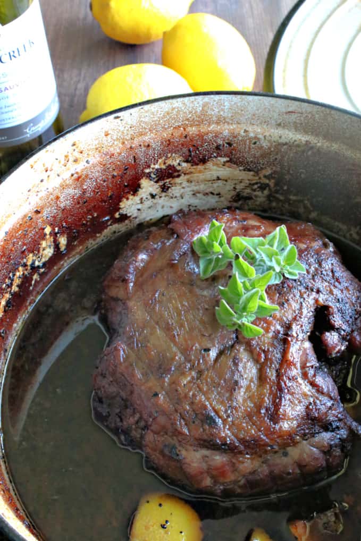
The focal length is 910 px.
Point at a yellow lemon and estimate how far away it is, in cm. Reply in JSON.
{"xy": [131, 87], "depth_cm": 70.4}
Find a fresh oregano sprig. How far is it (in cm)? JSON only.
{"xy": [247, 273], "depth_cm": 58.1}
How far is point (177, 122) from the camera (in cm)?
66.8
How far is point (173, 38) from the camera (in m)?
0.77
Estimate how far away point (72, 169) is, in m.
0.66
